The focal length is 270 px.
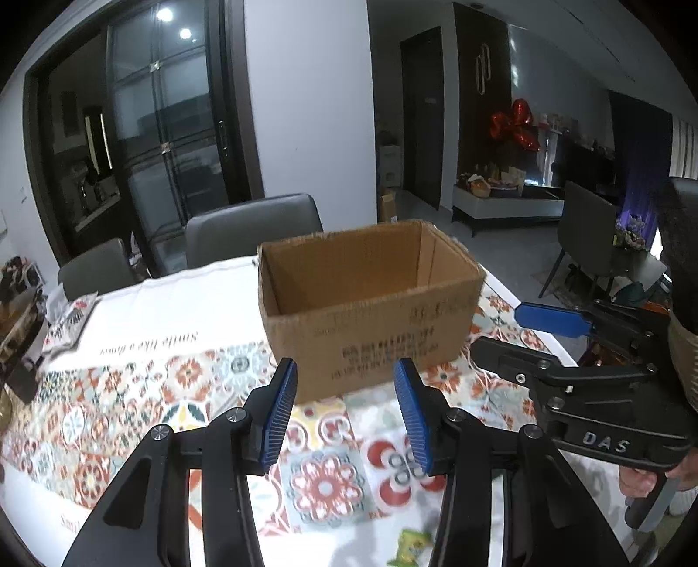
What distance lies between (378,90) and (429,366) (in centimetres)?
376.2

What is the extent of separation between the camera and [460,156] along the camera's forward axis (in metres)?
2.08

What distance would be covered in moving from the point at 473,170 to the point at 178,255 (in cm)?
256.4

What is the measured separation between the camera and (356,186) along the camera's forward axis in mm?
1342

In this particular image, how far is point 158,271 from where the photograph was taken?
138.6 centimetres

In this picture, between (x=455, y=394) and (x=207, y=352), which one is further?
(x=207, y=352)

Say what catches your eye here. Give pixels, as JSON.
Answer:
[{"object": "similar yellow-green snack", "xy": [412, 545]}]

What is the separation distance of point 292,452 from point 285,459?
11 millimetres

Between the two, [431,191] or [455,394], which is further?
[431,191]

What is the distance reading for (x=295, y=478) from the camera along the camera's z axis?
23.9cm

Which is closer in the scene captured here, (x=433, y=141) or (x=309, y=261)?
(x=309, y=261)

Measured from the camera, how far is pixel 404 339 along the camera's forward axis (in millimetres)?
277

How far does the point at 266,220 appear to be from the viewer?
64.8 centimetres

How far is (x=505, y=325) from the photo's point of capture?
393 mm

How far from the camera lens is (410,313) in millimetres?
253

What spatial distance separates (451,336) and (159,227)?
1624 mm

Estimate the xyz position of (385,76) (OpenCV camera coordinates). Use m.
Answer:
(0.519, -2.871, 2.612)

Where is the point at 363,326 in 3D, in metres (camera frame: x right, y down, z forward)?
(0.016, 0.028, 0.247)
